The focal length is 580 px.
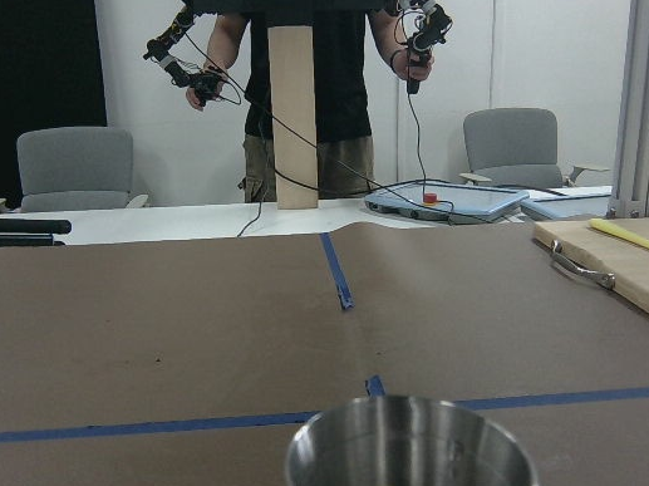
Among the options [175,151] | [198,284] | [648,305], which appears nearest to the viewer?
[648,305]

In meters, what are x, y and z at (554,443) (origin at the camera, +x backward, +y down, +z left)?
(-0.309, 0.105, -0.120)

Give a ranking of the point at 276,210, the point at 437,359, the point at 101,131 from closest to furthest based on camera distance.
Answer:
the point at 437,359, the point at 276,210, the point at 101,131

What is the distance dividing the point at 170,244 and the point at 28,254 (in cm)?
16.2

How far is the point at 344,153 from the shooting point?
1.676 m

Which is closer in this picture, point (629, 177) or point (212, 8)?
point (629, 177)

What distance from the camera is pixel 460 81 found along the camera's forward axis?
2.579 meters

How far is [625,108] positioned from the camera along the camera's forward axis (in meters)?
0.697

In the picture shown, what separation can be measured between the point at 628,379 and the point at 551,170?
7.642 ft

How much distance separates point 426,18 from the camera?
4.116ft

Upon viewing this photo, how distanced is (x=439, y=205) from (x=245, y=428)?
2.953 feet

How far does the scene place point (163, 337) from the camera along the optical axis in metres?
0.447

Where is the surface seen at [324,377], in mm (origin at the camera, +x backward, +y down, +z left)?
(-382, 87, 0)

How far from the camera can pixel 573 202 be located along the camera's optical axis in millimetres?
1175

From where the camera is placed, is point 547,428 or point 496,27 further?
point 496,27

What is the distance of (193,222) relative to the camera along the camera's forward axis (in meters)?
1.234

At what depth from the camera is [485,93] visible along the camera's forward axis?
260.9cm

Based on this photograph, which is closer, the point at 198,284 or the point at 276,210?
the point at 198,284

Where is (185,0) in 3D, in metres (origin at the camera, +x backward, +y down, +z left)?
(-1.217, -0.511, 0.294)

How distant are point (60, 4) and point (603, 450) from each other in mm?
2460

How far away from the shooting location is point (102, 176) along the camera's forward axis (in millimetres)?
2236

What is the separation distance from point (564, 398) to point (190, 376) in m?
0.234

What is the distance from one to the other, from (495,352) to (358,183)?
1326 mm
